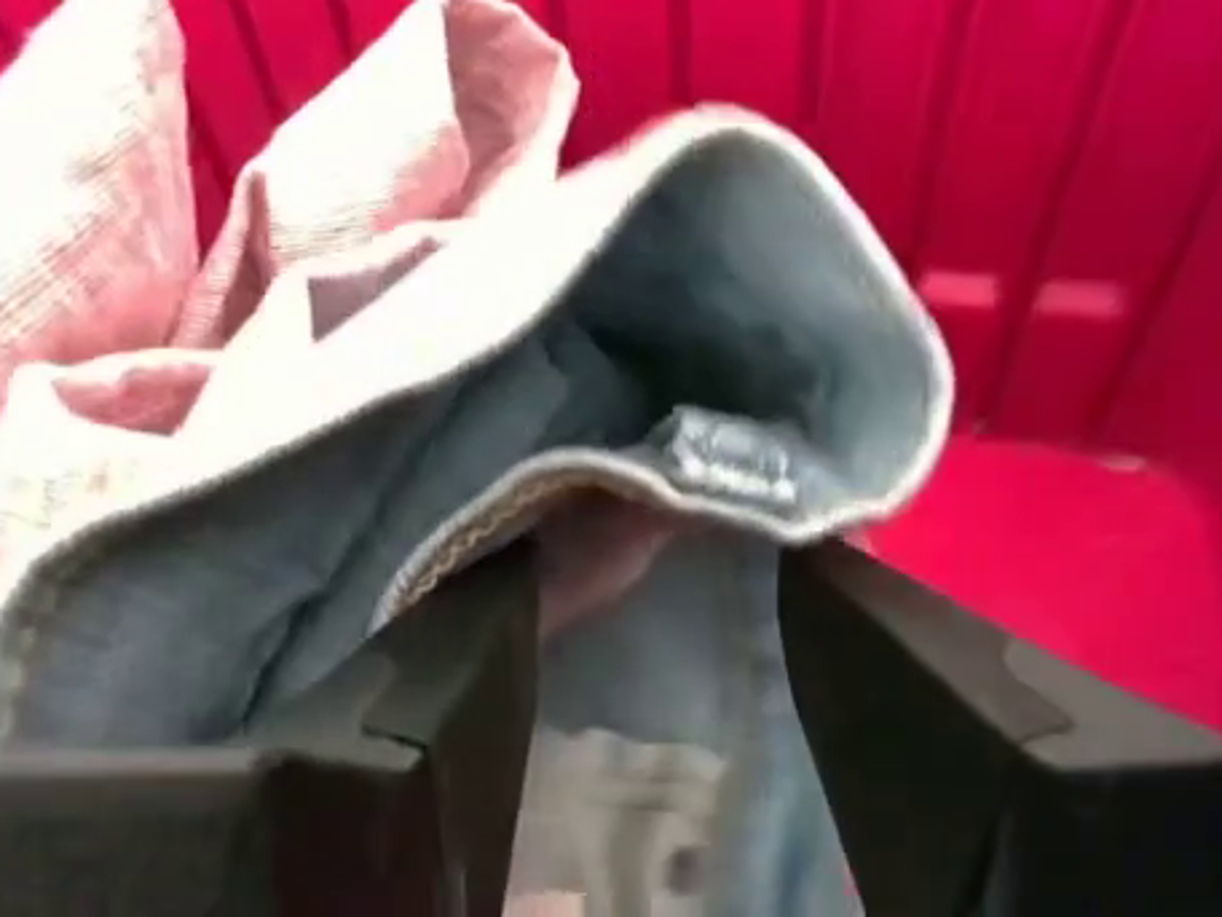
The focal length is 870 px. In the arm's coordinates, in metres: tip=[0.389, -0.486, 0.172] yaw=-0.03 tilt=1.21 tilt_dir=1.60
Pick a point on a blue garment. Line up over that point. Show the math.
Blue garment: at (751, 301)
Spot straight below the gripper: (645, 581)
Gap right in the picture ≈ 0.016 m
Gap up in the picture ≈ 0.014 m
Picture right, in the arm's axes = (cos(yaw), sin(yaw)) = (cos(-0.03), sin(-0.03)) = (1.000, -0.030)
Picture up, in the arm's axes = (-sin(yaw), cos(yaw)) = (0.030, 1.000)
Move = gap right × picture right + gap up × picture up = 0.016 × (1.000, -0.030) + 0.014 × (0.030, 1.000) = (0.016, 0.014) m
New position = tip + move = (0.389, -0.486) + (0.016, 0.014) = (0.405, -0.472) m
Length of the move = √(0.016² + 0.014²) = 0.021 m
Lined up before the move (within 0.02 m)? 0.021 ≥ 0.02, so no
